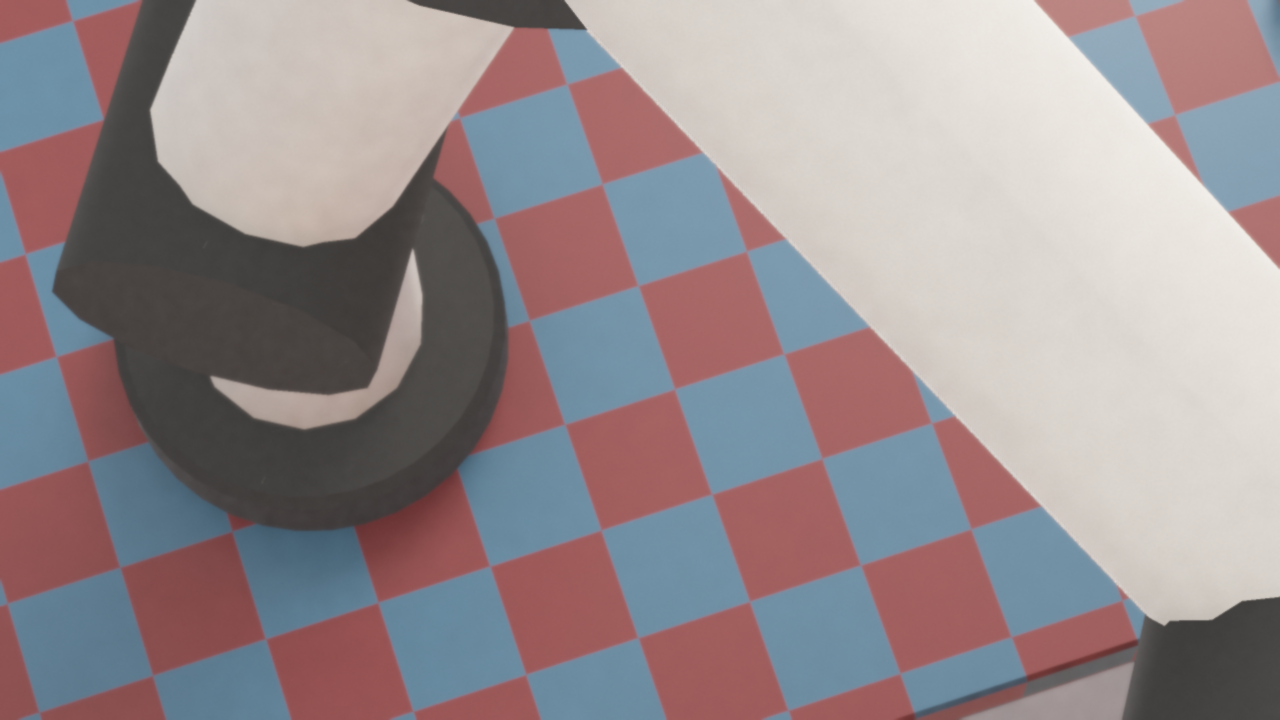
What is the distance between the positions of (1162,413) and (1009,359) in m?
0.039

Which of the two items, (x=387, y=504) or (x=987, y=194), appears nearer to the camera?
(x=987, y=194)

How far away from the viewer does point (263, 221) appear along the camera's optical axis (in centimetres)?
120.0

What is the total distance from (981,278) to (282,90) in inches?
9.84

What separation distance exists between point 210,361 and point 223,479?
11.9cm

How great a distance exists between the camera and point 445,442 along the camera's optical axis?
141.1 centimetres

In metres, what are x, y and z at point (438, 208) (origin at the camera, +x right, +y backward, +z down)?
(-0.073, -1.437, -0.055)

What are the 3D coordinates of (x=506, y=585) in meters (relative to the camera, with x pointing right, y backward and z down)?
(-0.048, -1.429, 0.081)

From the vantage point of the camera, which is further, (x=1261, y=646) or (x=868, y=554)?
(x=868, y=554)

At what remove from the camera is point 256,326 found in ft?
4.083

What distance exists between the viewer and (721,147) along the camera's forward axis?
0.937m

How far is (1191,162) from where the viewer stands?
147.6 cm

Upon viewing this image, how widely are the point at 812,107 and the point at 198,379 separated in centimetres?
54.3

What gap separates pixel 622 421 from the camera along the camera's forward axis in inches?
56.98

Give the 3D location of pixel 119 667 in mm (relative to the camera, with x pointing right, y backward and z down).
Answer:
(-186, -1421, 110)

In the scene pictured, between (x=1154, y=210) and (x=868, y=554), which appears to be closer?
(x=1154, y=210)

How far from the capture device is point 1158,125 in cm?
148.1

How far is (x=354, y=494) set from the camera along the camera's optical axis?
1.405 m

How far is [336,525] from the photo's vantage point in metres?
1.427

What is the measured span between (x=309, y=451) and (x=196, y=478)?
0.136ft

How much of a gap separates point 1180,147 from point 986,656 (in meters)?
0.209
